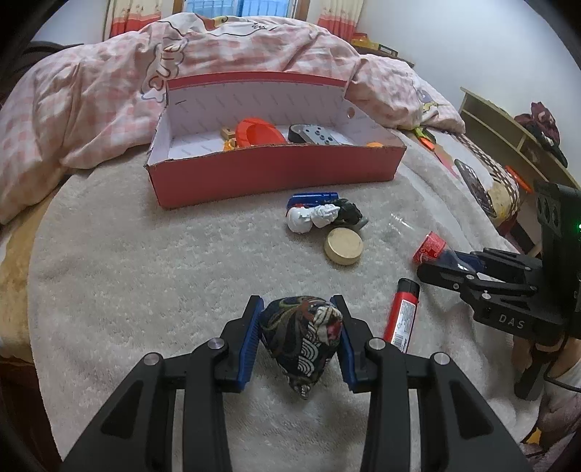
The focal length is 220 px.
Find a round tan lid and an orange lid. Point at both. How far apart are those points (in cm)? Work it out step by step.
Round tan lid: pixel (343, 247), depth ≈ 16.8 cm
Orange lid: pixel (258, 132), depth ≈ 22.8 cm
Offset in the image plane ≈ 15.1 cm
Depth offset = 22.8 − 16.8 = 6.0 cm
Straight-line distance = √(offset in the image plane² + depth offset²) = √(15.1² + 6.0²) = 16.2 cm
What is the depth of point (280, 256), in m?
0.167
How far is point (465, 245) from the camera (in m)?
0.217
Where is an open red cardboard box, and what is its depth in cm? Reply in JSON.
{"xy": [275, 174], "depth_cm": 19.6}
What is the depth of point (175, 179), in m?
0.158
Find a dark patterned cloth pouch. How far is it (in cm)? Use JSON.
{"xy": [301, 337], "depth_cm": 8.2}
